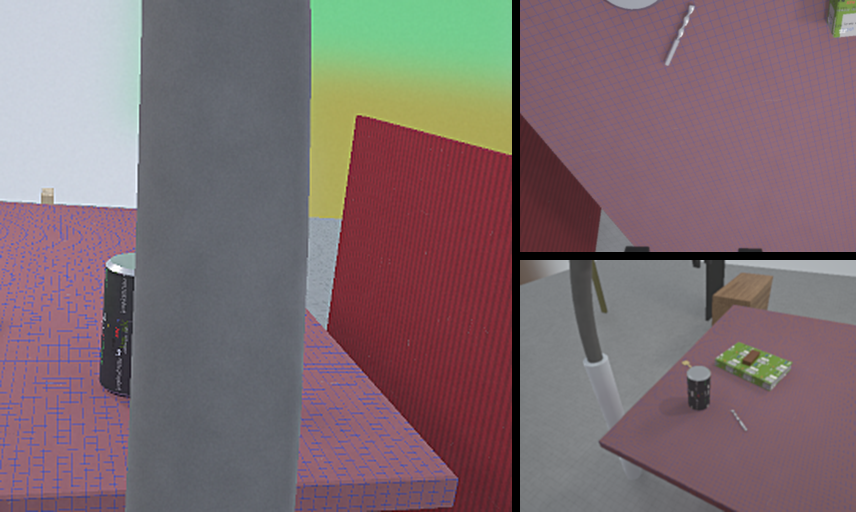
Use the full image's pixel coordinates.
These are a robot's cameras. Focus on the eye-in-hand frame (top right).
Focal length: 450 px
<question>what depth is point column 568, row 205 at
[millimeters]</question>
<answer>1158 millimeters.</answer>
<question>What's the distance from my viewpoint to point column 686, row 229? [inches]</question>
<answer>31.0 inches.</answer>
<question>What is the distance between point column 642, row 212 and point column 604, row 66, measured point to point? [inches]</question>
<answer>11.7 inches.</answer>
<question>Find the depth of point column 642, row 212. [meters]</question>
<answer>0.749 meters.</answer>
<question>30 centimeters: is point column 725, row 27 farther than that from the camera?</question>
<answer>Yes.</answer>
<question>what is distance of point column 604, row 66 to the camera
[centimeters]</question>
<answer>54.7 centimeters.</answer>
